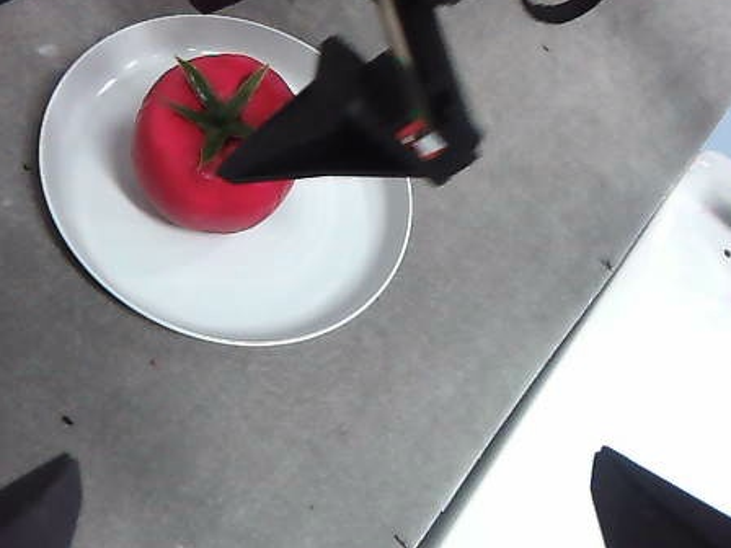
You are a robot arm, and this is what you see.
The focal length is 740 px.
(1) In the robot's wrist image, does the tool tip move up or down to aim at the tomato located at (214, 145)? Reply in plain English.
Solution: It has to go up to point at the tomato located at (214, 145).
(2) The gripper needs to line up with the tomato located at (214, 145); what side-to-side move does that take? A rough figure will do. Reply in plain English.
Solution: 2 inches to the left.
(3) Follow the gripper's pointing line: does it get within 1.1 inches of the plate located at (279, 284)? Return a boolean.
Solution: False
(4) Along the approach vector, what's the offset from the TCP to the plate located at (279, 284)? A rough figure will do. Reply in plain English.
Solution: 10 inches or so.
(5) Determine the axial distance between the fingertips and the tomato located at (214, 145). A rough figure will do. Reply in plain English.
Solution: Estimated 9 inches.
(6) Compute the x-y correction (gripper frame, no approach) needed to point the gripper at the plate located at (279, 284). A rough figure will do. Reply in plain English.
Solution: To line the gripper up with the plate located at (279, 284) in its own frame, it should move 1 inch to the left and 2 inches down.
